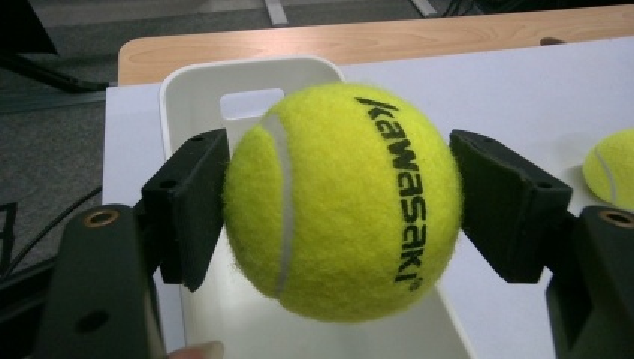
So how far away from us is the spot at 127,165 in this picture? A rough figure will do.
25 centimeters.
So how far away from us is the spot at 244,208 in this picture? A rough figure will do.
9 centimeters.
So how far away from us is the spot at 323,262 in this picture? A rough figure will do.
8 centimeters.
